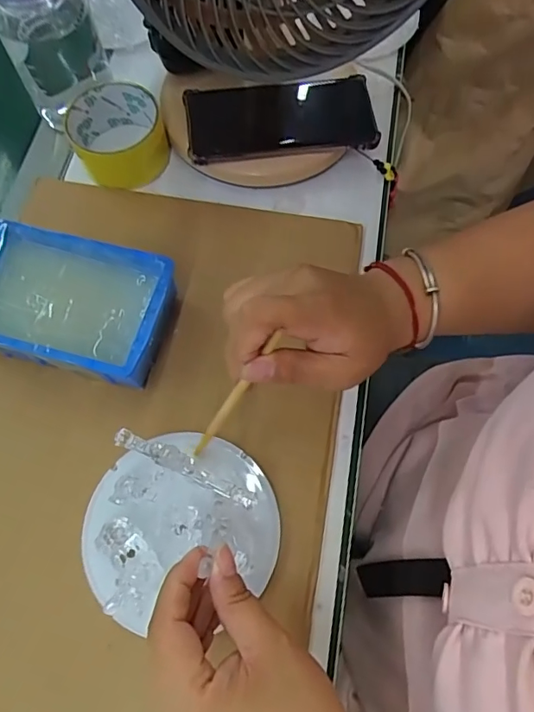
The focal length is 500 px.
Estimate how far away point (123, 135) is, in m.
0.431
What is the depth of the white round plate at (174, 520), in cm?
34.0
